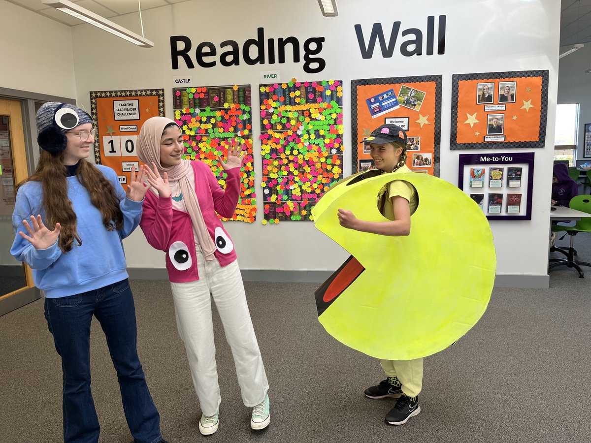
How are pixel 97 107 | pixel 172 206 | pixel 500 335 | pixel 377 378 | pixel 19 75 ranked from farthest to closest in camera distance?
pixel 97 107, pixel 19 75, pixel 500 335, pixel 377 378, pixel 172 206

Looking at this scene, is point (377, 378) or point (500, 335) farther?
point (500, 335)

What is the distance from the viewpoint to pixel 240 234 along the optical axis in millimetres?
4727

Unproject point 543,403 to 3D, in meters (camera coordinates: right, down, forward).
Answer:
(1.38, 1.01, 2.34)

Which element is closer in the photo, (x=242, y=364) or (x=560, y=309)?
(x=242, y=364)

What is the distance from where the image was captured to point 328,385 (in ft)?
8.45

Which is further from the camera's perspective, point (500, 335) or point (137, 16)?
point (137, 16)

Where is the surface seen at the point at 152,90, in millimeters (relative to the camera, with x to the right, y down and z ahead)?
(-1568, -1438, 4621)

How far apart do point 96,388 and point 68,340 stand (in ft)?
3.96

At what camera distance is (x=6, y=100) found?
13.1 feet

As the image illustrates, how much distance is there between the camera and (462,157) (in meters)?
4.19

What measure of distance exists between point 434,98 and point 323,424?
3239mm

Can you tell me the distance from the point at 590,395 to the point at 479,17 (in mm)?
3331

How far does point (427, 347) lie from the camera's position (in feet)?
6.46

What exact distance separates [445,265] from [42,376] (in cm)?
266

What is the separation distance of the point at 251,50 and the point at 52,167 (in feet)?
10.5

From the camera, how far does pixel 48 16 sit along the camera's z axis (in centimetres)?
432

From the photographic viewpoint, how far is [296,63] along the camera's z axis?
4332 mm

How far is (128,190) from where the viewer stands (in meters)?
1.80

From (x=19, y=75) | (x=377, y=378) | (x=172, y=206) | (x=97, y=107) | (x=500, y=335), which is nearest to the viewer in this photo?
(x=172, y=206)

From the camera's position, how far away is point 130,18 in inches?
178

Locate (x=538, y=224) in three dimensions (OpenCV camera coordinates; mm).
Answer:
(2452, 27, 4238)

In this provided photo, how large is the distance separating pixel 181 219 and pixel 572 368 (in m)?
2.63
